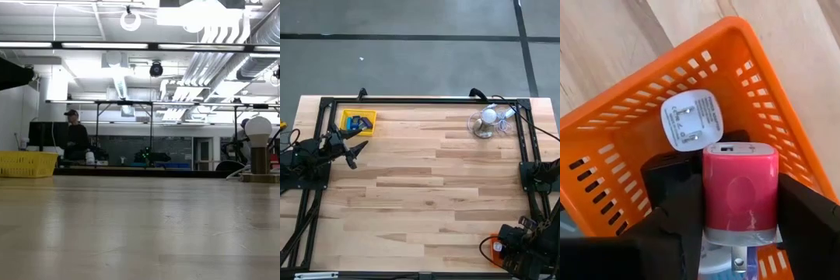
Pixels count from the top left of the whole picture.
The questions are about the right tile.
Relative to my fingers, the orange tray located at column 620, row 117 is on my left.
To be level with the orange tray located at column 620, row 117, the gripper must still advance 4 centimeters.
